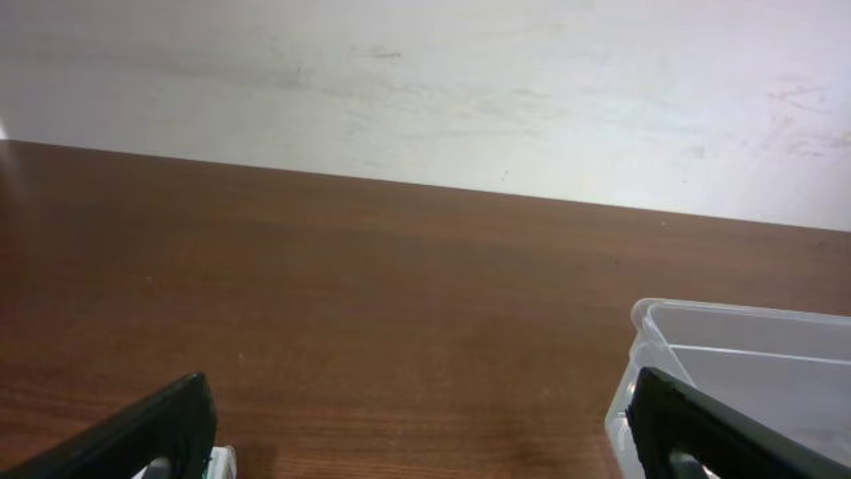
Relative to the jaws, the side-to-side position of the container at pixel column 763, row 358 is twenty-three centimetres to the right.
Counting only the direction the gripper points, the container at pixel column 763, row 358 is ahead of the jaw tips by sixteen centimetres.
